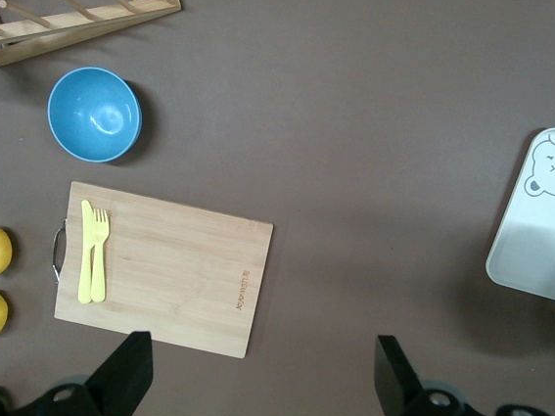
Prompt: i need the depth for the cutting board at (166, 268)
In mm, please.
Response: Somewhere near 627 mm.

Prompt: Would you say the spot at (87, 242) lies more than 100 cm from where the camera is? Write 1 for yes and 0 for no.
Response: 0

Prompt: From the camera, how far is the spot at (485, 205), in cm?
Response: The spot at (485, 205) sits about 61.1 cm away.

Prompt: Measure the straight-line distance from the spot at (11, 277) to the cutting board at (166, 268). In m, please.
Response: Roughly 0.273 m in a straight line.

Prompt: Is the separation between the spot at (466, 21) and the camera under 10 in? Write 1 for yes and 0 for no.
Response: 0

